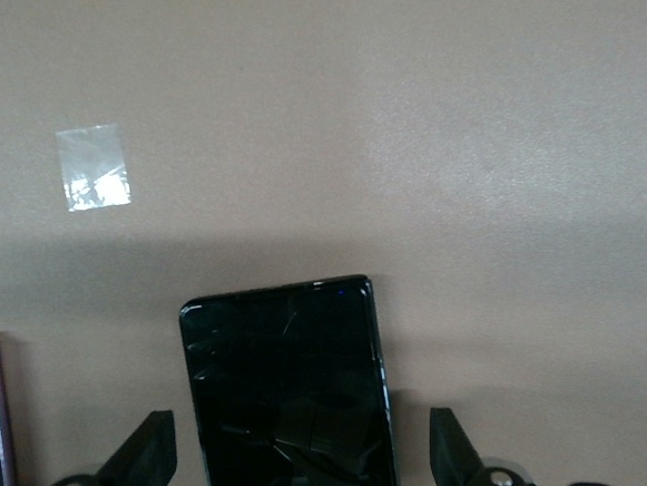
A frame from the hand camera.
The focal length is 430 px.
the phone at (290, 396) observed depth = 14.7 cm.
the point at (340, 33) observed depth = 15.6 cm.
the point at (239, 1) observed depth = 15.6 cm.
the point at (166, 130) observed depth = 15.9 cm.
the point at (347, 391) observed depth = 14.6 cm.
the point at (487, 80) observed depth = 15.5 cm.
